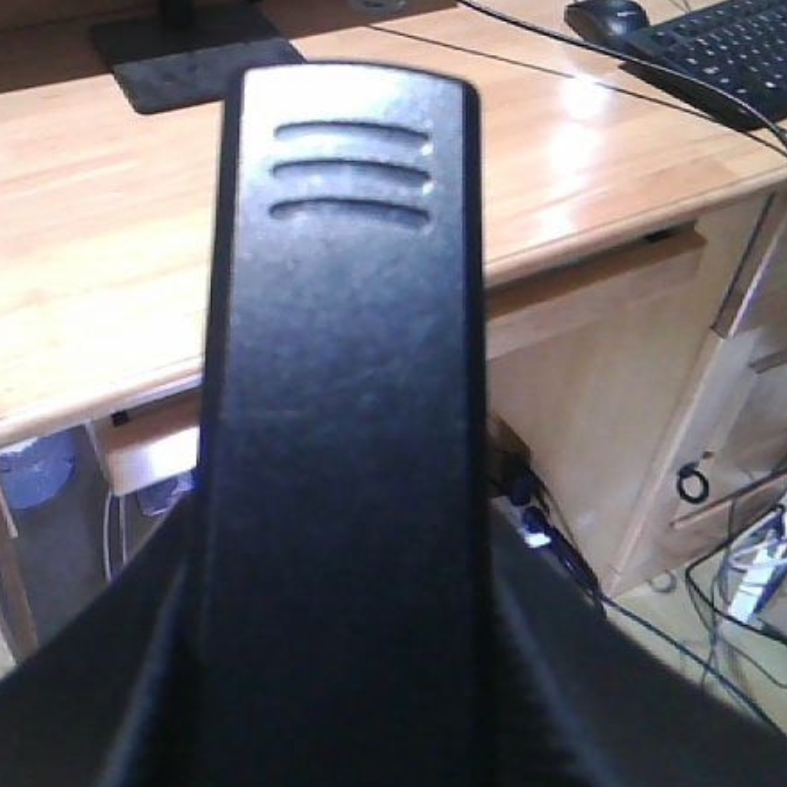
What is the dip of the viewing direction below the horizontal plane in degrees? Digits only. 46
